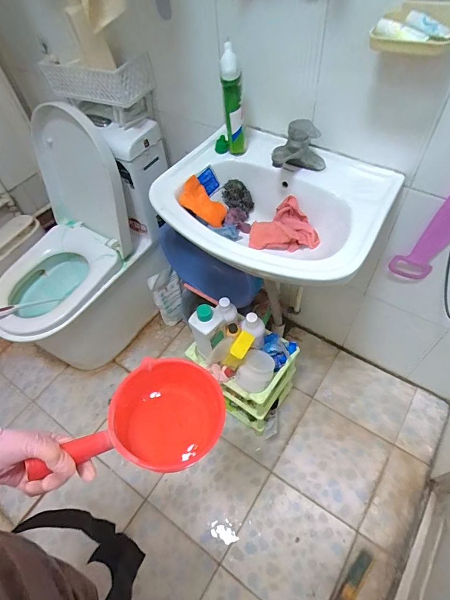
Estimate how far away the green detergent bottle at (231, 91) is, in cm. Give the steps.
Opposite edges: (228, 41), (236, 155)
Real size ≈ 26.0 cm
Size in pixels = √((236 - 228)² + (155 - 41)²) = 114 px
Focal length ≈ 350 px
Depth = focal length · real size / size in pixels = 350 · 26.0 / 114 = 79.8 cm
